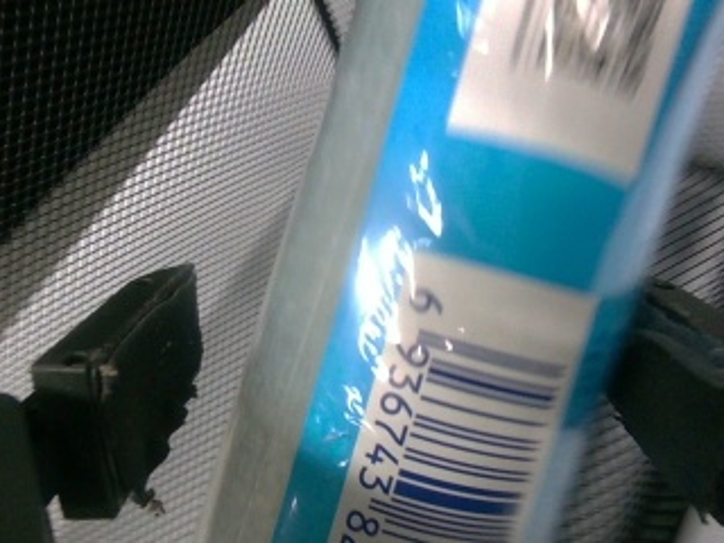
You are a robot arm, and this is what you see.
Input: Find the distance between the spot at column 498, row 483 and the camera. Answer in centimetres. Spell it out.
Output: seven centimetres
Input: camera to the spot at column 616, row 231 distance pls
Answer in centimetres. Spell it out.
Output: seven centimetres
Input: does the spot at column 157, row 290 exceed 10 centimetres in distance from the camera
Answer yes or no.
Output: no
Input: Report the depth value at the spot at column 505, row 446. Answer in centimetres. Spell it out.
Output: seven centimetres
Input: How far is the spot at column 26, row 464 from me, looking through this camera? Answer in centimetres. Spell it out.
Output: five centimetres
Input: How far is the spot at column 684, row 473 from me, looking through this camera? Answer in centimetres. Spell it out.
Output: seven centimetres
Input: camera to the spot at column 464, row 213 distance pls
Answer in centimetres. Spell it out.
Output: six centimetres
